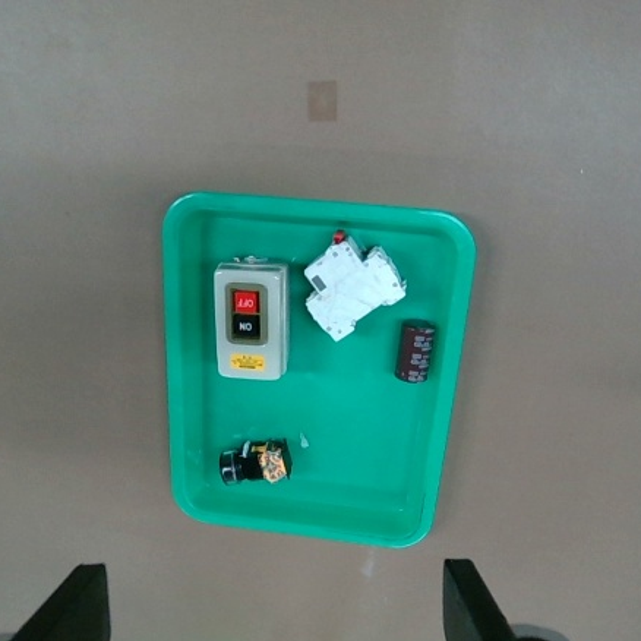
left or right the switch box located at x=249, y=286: Left.
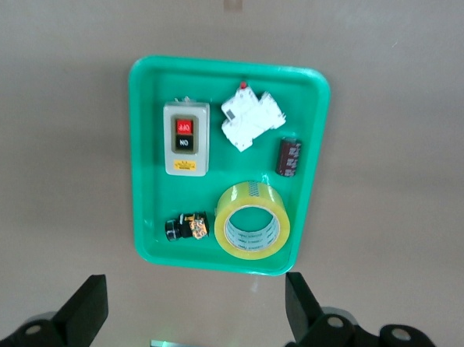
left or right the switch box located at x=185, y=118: Left.
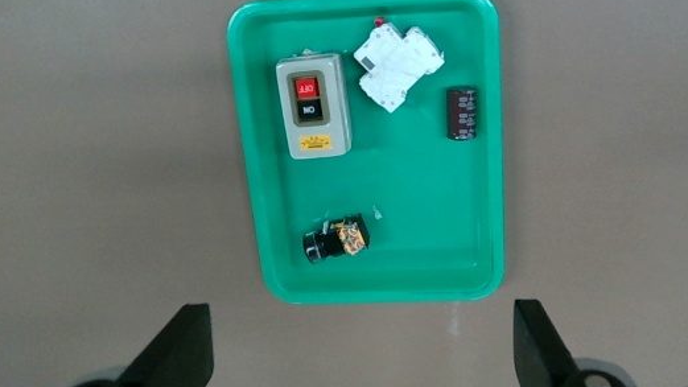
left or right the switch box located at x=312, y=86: Left.
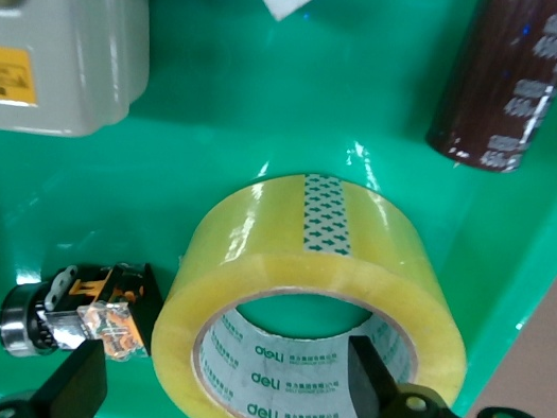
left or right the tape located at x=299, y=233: Right.
